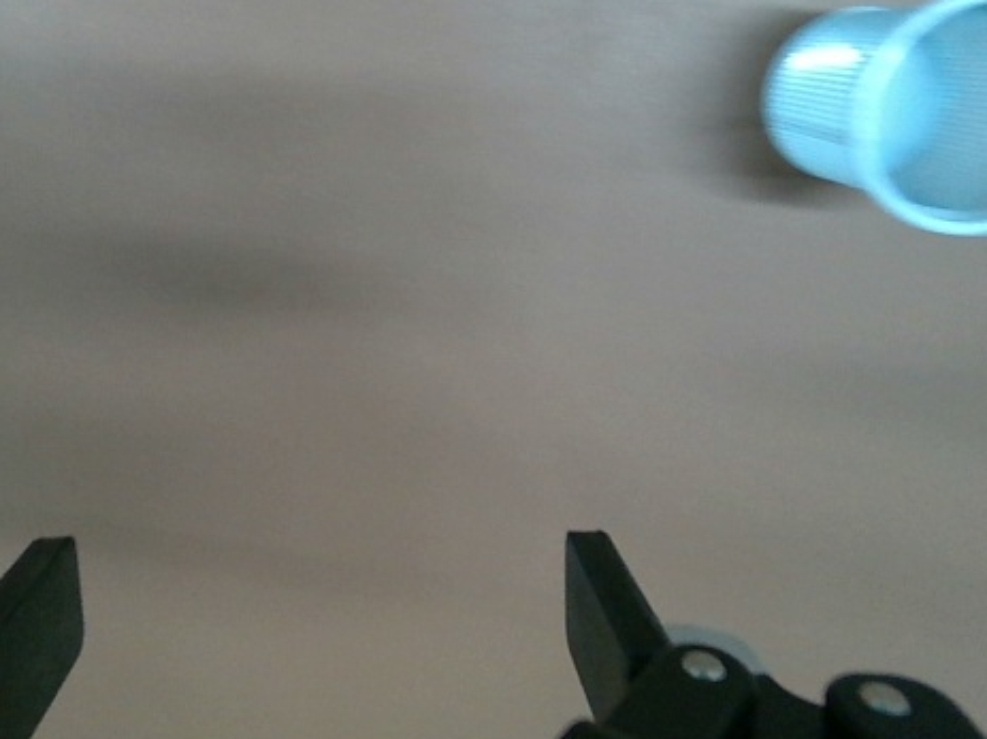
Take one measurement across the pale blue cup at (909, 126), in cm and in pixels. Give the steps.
True size ≈ 7.8 cm
Endpoints: (909, 11), (909, 222)
Size in the image = 222 - 11 = 211 px
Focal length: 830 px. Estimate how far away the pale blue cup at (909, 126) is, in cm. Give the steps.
Depth = focal length × true size / size in the image = 830 × 7.8 / 211 = 30.7 cm
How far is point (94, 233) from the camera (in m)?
0.44
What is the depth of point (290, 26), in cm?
40.6
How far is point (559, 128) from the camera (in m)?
0.40
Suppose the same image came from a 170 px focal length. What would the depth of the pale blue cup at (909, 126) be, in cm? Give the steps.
Depth = focal length × true size / size in the image = 170 × 7.8 / 211 = 6.3 cm
